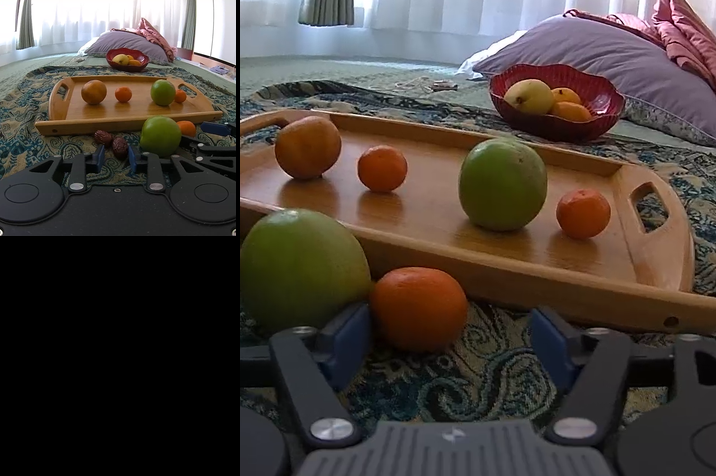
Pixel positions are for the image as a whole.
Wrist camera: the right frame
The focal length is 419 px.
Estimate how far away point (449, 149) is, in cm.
42.2
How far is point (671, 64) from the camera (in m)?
0.905
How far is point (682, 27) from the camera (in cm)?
100.4
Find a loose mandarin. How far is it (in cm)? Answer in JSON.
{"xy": [419, 307], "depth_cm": 15.2}
